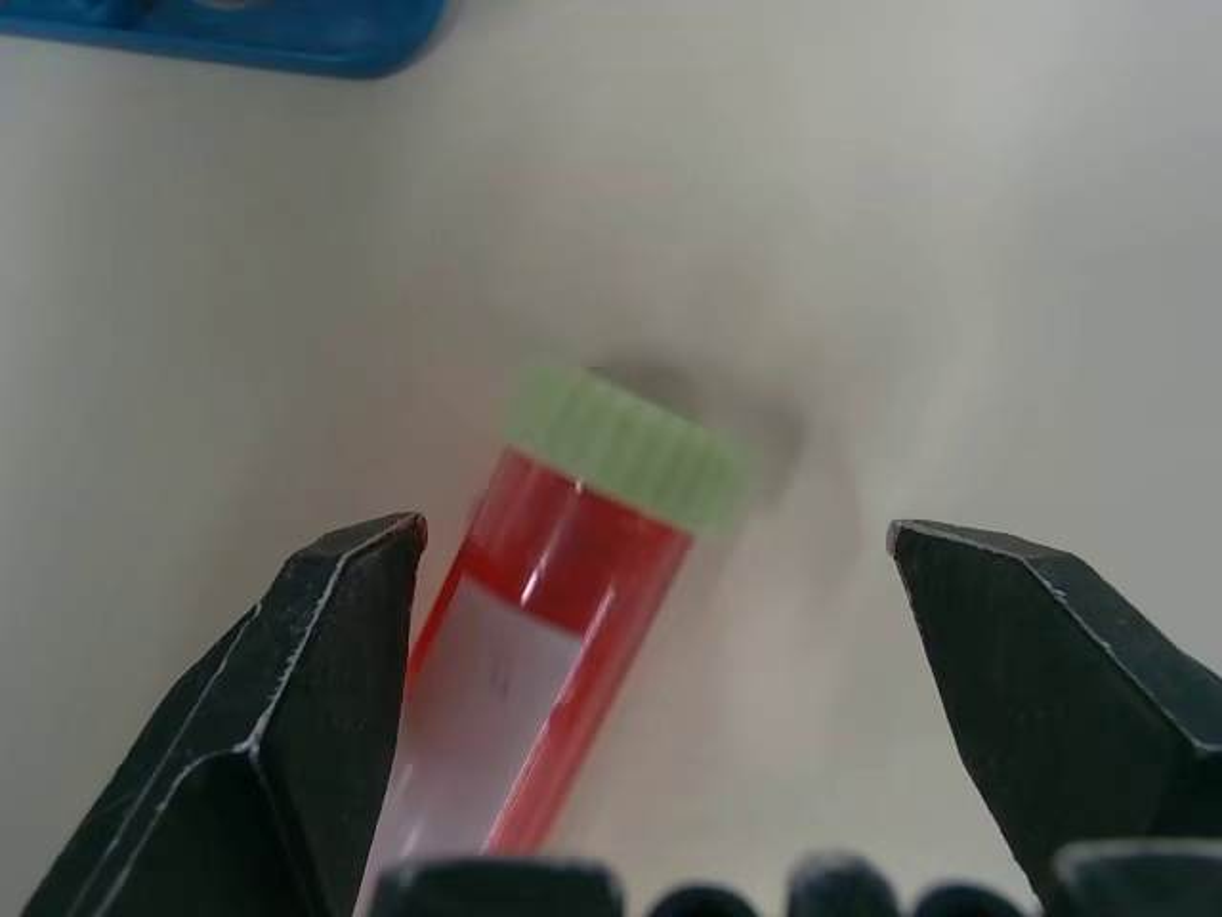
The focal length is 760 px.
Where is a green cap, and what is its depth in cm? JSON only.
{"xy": [575, 421], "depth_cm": 10.1}
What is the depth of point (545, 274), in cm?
12.5
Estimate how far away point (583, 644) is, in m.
0.101
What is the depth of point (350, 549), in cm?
7.8
